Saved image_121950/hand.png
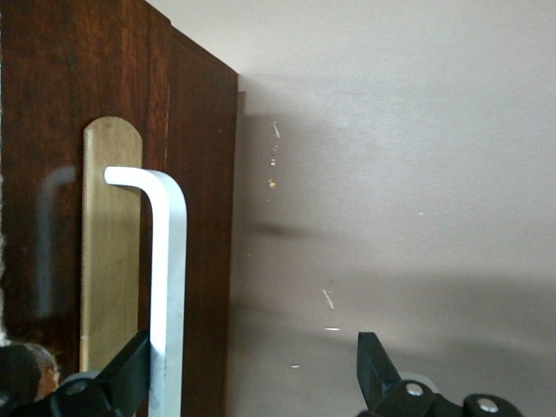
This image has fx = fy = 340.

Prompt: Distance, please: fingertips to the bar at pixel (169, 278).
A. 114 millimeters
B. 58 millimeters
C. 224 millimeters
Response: B

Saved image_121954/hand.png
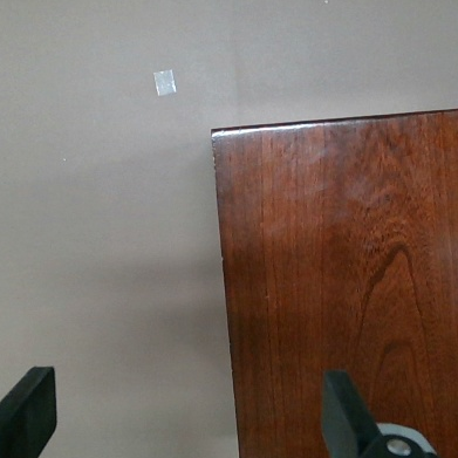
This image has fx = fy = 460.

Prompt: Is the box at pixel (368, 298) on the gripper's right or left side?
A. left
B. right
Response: B

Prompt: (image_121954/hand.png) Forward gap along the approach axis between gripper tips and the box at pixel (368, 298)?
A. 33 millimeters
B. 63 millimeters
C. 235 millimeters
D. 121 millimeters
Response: C

